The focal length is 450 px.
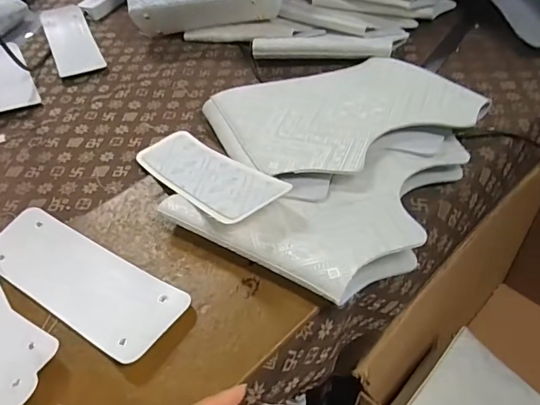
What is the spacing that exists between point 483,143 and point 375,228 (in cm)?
24.1

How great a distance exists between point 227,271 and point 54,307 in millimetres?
183

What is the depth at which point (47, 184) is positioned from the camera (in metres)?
0.62

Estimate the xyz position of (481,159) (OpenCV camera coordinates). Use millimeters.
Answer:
(270, -54, 570)

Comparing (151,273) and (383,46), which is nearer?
(151,273)

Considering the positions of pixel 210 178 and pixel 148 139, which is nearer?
pixel 210 178

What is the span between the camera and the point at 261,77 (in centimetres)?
79.5

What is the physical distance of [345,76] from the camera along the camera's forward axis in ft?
2.33

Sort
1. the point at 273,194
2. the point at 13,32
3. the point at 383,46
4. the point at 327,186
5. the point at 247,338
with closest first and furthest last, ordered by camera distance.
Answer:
the point at 247,338 → the point at 273,194 → the point at 327,186 → the point at 383,46 → the point at 13,32

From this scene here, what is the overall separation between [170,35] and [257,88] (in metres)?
0.34

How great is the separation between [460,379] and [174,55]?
0.80m

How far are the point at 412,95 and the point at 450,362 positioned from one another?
0.50 metres

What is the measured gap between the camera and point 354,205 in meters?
0.50

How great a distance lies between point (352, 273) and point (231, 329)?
127 millimetres

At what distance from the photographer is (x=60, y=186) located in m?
0.62

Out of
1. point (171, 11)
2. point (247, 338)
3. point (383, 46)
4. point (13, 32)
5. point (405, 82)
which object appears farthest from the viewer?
point (13, 32)

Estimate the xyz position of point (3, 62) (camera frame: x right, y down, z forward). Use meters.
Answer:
(-0.521, -0.273, 0.878)

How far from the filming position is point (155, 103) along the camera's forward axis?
0.75 m

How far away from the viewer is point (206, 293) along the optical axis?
460 mm

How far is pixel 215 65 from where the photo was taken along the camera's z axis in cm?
81.8

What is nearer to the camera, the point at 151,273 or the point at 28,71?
the point at 151,273

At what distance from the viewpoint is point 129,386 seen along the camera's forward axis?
0.40 meters

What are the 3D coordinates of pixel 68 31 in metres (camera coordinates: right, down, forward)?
(-0.423, -0.359, 0.942)
